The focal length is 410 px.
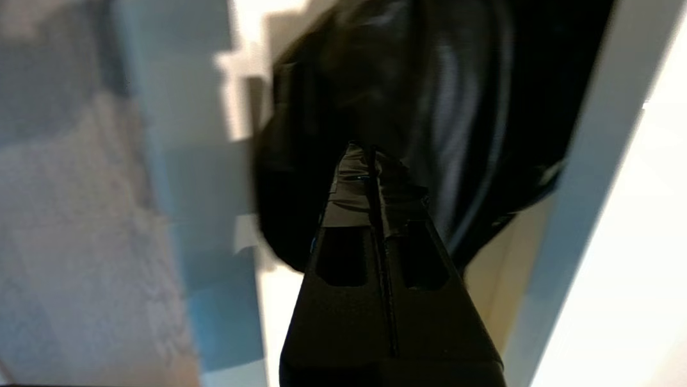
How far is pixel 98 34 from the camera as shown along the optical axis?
0.414 m

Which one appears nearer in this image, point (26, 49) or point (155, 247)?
point (26, 49)

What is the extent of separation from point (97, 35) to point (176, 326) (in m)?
0.432

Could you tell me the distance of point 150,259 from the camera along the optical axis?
1.841 feet

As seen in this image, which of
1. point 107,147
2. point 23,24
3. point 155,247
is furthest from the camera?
point 155,247

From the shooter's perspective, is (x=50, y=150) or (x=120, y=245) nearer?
(x=50, y=150)

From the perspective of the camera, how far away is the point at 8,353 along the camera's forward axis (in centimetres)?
55.5

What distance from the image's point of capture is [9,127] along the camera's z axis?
16.79 inches

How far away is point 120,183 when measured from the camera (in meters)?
0.497

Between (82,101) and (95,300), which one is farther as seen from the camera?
(95,300)

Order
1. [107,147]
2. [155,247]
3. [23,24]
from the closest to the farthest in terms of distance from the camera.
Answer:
[23,24] < [107,147] < [155,247]

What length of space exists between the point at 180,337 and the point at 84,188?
0.291 metres

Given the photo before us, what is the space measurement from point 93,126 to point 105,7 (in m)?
0.132

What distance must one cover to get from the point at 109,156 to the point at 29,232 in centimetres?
14.2

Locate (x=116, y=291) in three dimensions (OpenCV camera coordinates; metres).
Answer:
(-0.320, 0.138, 0.569)

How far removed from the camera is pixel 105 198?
0.500 metres

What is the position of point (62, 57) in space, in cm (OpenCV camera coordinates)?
(-29.4, -14.2, 41.2)

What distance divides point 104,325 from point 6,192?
0.778 feet

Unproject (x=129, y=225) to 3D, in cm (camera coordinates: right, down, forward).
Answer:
(-28.0, 4.1, 52.7)

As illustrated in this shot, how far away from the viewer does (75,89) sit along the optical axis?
43.0 centimetres

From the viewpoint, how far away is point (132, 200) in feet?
1.682

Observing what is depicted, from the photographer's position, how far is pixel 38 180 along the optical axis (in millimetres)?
462

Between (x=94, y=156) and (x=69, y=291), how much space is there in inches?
8.11
